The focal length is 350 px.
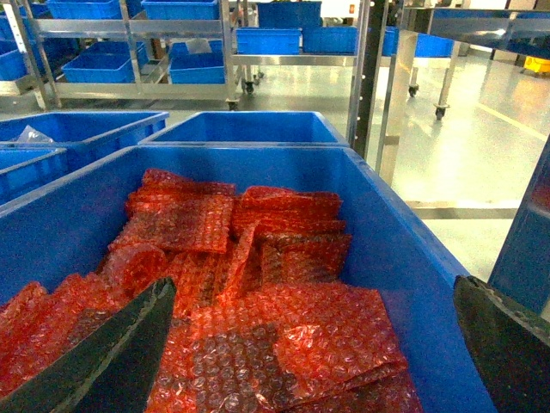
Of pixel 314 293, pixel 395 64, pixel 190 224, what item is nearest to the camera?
pixel 314 293

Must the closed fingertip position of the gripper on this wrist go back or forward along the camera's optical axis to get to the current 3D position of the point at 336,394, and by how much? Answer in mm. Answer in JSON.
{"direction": "forward", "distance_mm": 120}

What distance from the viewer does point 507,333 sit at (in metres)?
0.080

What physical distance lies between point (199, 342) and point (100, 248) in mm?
235

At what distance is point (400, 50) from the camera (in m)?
0.719

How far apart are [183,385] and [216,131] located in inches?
34.01

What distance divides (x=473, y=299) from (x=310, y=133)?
3.111ft

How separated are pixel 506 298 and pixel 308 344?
0.577 feet

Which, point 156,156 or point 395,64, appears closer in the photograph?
point 156,156

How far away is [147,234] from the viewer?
0.420 metres

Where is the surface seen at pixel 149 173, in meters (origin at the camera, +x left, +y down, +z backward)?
(0.194, -0.060, -0.514)

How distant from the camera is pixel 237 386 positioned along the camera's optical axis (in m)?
0.221

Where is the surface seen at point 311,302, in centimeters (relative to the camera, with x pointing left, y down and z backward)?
(-2.6, 7.4, -28.9)

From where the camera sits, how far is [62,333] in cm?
24.0

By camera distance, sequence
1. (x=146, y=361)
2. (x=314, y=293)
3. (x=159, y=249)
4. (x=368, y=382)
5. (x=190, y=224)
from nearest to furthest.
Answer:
(x=146, y=361)
(x=368, y=382)
(x=314, y=293)
(x=159, y=249)
(x=190, y=224)

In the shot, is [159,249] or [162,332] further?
[159,249]

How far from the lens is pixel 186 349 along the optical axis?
255mm

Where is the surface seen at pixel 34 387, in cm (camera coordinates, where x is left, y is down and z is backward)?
(4.3, 3.1, -6.1)

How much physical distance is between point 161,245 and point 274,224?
0.143m

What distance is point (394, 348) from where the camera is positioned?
0.250 m

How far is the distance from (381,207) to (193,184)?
296mm

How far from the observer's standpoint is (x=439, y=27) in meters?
0.585

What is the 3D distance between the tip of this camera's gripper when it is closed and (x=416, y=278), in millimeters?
165

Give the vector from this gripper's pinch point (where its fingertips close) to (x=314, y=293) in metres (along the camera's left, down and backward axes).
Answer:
(-0.021, 0.047, -0.199)

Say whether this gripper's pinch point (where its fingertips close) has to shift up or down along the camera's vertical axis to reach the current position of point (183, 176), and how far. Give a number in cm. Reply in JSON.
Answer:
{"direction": "up", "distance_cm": 7.8}

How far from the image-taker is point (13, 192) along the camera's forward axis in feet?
1.419

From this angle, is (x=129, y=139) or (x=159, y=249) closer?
(x=159, y=249)
